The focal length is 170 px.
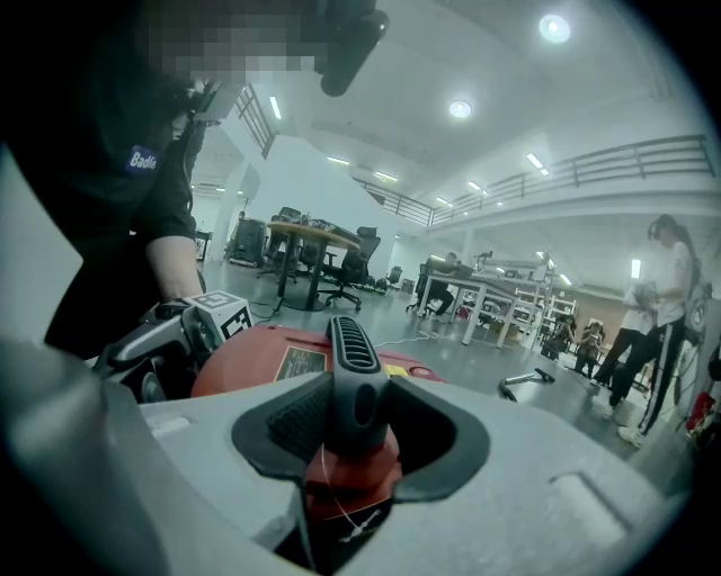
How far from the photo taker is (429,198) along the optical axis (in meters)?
7.523

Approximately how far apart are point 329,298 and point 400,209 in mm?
5029

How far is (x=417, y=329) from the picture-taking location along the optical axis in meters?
1.895

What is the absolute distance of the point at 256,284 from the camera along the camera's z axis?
2.051m

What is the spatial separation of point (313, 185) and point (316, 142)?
179.11 inches

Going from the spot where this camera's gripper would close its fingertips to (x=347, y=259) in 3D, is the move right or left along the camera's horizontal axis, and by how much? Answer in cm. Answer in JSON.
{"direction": "left", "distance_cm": 19.2}

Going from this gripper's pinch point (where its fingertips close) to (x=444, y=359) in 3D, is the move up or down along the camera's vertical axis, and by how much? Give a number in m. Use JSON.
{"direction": "down", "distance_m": 0.482}

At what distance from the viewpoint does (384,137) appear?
485.3 cm

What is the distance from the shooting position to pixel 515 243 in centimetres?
348.3

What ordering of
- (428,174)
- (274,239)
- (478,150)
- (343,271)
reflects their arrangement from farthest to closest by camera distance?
(428,174) → (478,150) → (274,239) → (343,271)

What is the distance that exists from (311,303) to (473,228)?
4.258m

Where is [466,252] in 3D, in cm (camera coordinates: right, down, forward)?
(263.0, -97.6, 391.9)

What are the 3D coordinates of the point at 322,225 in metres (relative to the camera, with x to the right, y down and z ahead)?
(-0.374, -0.592, 1.465)

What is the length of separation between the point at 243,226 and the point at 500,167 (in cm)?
760.5

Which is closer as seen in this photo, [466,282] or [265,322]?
[265,322]

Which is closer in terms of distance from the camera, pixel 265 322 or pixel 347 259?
pixel 265 322

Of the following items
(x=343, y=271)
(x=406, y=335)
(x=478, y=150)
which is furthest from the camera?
(x=478, y=150)

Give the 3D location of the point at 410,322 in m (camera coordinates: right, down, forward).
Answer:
(0.604, 0.411, 2.143)

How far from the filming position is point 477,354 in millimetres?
1426

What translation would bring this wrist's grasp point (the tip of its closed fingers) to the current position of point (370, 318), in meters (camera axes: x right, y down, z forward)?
(0.074, 0.260, 1.754)

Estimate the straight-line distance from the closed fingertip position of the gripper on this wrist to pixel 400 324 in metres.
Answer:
1.889

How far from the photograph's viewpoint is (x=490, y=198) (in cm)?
360.1

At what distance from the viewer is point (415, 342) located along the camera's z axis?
1.431 m

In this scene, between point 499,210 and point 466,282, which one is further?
point 499,210

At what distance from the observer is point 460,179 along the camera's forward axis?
5.618 meters

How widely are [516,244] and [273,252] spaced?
216.98 inches

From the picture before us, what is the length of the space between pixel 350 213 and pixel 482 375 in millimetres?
4009
